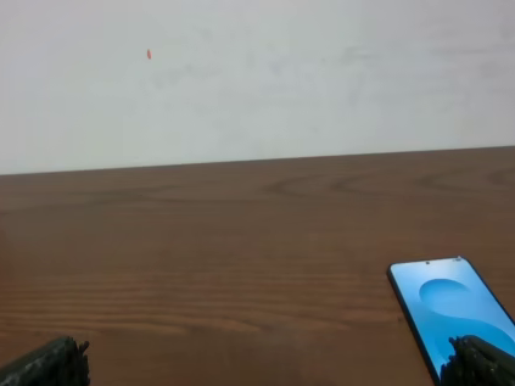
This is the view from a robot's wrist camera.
lateral delta fingertips to the phone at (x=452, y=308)
(in inches) Return JSON. Count right as positive. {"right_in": 5.9}
how much further does the gripper need to advance to be level with the phone
(in inches) Return JSON. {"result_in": 7.0}
